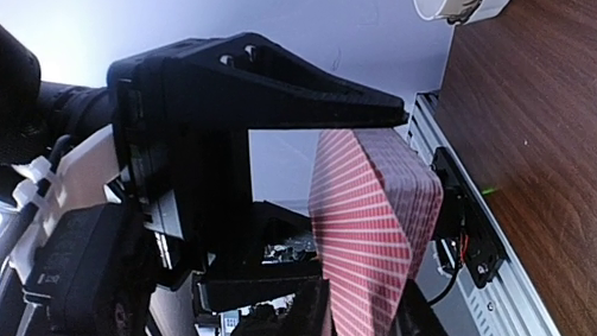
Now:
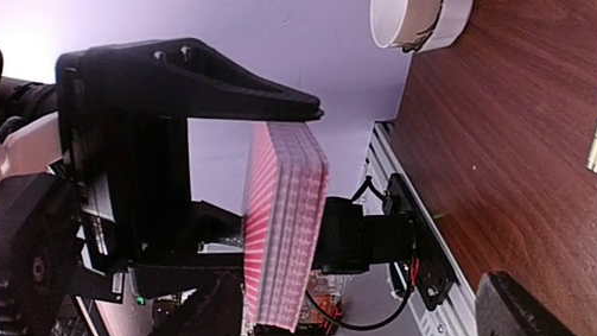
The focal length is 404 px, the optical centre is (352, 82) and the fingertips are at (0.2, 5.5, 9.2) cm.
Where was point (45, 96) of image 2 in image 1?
[92, 104]
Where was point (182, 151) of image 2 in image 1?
[243, 154]
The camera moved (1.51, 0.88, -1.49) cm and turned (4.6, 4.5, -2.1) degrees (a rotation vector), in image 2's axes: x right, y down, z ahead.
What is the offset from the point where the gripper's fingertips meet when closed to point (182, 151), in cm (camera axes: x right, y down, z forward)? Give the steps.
Same point in image 1: (243, 154)
Lens distortion: too large to triangulate
Depth by eye: about 18.9 cm
Right of the camera: about -8.6 cm
Down from the camera: about 3.5 cm
From the fingertips = (right, down, depth) - fingertips = (-8.6, 3.5, 18.9) - (0.2, 5.5, 9.2) = (-8.8, -2.0, 9.7) cm
Between the fingers? no
